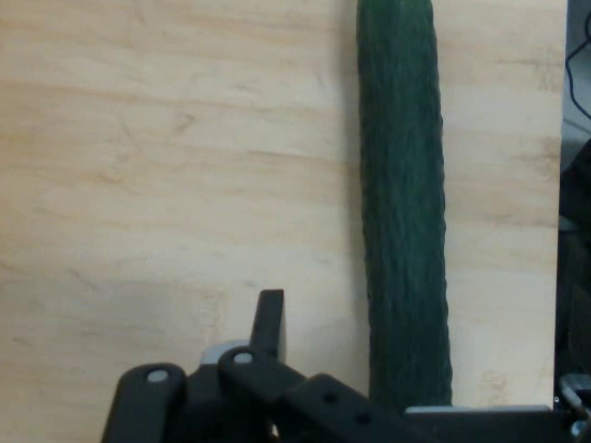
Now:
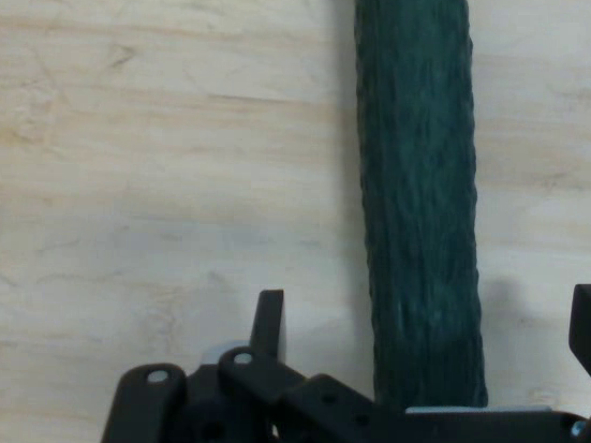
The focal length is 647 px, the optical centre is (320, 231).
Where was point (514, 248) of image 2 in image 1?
[474, 268]
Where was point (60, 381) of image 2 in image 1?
[132, 361]
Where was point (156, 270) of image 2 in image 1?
[206, 280]
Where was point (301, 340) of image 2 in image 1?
[315, 334]
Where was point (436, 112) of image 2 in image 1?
[416, 166]
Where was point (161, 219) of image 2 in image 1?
[211, 241]
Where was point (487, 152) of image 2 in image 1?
[454, 198]
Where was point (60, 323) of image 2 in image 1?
[133, 318]
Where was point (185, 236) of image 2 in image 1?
[228, 254]
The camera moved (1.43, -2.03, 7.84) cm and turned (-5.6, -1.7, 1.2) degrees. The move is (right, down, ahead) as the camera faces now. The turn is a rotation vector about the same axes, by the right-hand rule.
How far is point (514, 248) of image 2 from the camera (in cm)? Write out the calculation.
Match in image 1: (474, 268)
Lens distortion: small
With the camera's turn undone = (474, 268) rotated by (5.6, 1.7, -1.2) degrees = (494, 201)
Disparity in y = 201 - 248 = -47 px
Pixels from centre = 201 - 231 = -30 px
Depth = (focal length × move down - pixels from centre × move ahead) / disparity = (647 × (-2.03) - (-30) × 7.84) / (-47) = (-1313.41 - (-235.2)) / (-47) = -1078.21 / (-47) = 22.9 cm
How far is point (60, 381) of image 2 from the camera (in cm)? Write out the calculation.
Match in image 1: (132, 361)
Lens distortion: small
With the camera's turn undone = (132, 361) rotated by (5.6, 1.7, -1.2) degrees = (157, 299)
Disparity in x = 157 - 60 = 97 px
Pixels from centre = 157 - 320 = -163 px
Depth = (focal length × move right - pixels from centre × move ahead) / disparity = (647 × 1.43 - (-163) × 7.84) / 97 = (925.21 - (-1277.92)) / 97 = 2203.13 / 97 = 22.7 cm
